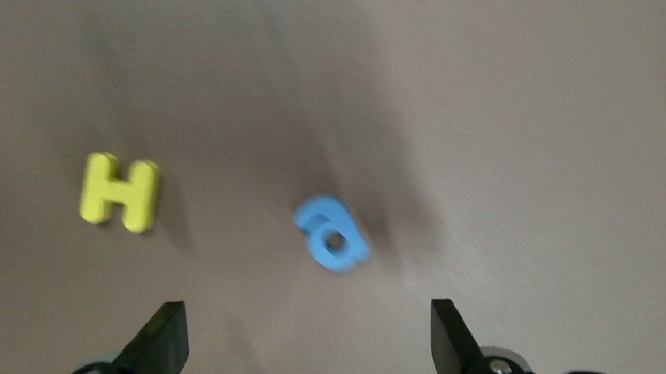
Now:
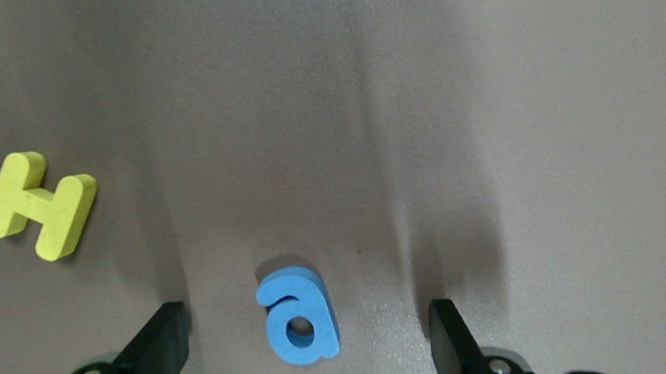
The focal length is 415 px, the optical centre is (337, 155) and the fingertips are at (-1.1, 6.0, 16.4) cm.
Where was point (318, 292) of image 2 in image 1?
[344, 211]
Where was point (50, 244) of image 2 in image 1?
[136, 218]
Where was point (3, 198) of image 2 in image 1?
[91, 188]
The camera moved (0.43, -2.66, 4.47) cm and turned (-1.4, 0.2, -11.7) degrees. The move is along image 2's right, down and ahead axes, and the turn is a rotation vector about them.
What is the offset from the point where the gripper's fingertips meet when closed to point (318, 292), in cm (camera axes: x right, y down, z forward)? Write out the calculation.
Match in image 1: (344, 211)
Lens distortion: small
Without the rotation = (344, 211) rotated by (1.4, -0.2, 11.7) degrees = (332, 201)
Parallax in y = 201 - 292 = -91 px
Pixels from centre = 201 - 155 = 46 px
Depth = (focal length * move down - pixels from centre * move ahead) / parallax = (415 * (-2.66) - 46 * 4.47) / (-91) = (-1103.9 - 205.62) / (-91) = -1309.52 / (-91) = 14.4 cm
Right of the camera = (x - centre x) * depth / focal length = (318 - 337) * 14.4 / 415 = -0.7 cm
Down from the camera = (y - centre y) * depth / focal length = (292 - 155) * 14.4 / 415 = 4.8 cm
Offset = (right, down, depth) - fingertips = (-0.7, 4.8, 14.4) - (-1.1, 6.0, 16.4) = (0.4, -1.2, -2.0) cm
Between the fingers? maybe
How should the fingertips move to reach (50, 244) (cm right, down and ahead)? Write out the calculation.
Match in image 1: (136, 218)
Lens distortion: small
Without the rotation = (136, 218) rotated by (1.4, -0.2, 11.7) degrees = (127, 166)
Parallax in y = 166 - 244 = -78 px
Pixels from centre = 166 - 155 = 11 px
Depth = (focal length * move down - pixels from centre * move ahead) / parallax = (415 * (-2.66) - 11 * 4.47) / (-78) = (-1103.9 - 49.17) / (-78) = -1153.07 / (-78) = 14.8 cm
Right of the camera = (x - centre x) * depth / focal length = (50 - 337) * 14.8 / 415 = -10.2 cm
Down from the camera = (y - centre y) * depth / focal length = (244 - 155) * 14.8 / 415 = 3.2 cm
Offset = (right, down, depth) - fingertips = (-10.2, 3.2, 14.8) - (-1.1, 6.0, 16.4) = (-9.1, -2.8, -1.6) cm
Between the fingers? no
